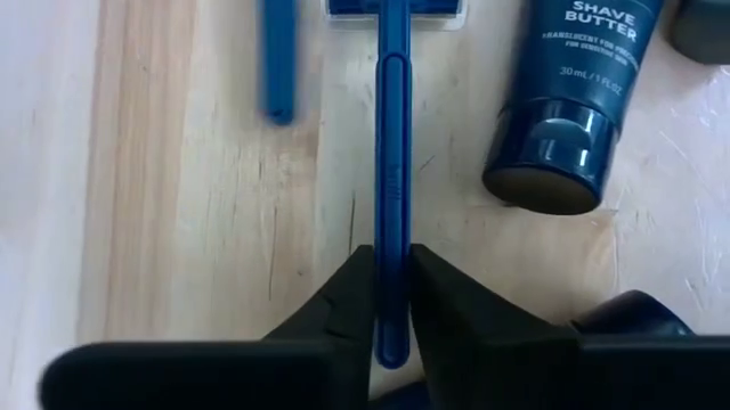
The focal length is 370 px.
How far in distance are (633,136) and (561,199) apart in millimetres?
37

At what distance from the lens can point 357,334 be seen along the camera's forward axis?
0.060 m

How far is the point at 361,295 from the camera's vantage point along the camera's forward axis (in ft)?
0.242

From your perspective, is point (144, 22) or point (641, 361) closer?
point (641, 361)

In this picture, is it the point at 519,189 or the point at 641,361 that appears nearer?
the point at 641,361

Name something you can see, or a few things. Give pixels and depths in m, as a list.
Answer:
- blue razor (392, 160): 0.099 m
- table (195, 195): 0.111 m

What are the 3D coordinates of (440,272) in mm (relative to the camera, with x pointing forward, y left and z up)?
(85, -18, -16)

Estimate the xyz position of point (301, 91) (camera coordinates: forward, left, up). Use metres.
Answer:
(0.113, 0.019, 0.034)

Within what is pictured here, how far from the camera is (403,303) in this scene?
0.317ft

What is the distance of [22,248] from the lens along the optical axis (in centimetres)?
11.2

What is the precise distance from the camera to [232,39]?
11.6 centimetres

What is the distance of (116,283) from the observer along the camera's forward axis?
0.110 meters

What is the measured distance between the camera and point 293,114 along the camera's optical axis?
11.2 centimetres

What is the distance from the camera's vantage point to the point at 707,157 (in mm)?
107

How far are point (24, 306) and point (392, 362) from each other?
0.362ft

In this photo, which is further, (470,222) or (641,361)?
(470,222)

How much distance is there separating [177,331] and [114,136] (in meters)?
0.063

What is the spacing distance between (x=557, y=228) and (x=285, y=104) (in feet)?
0.285
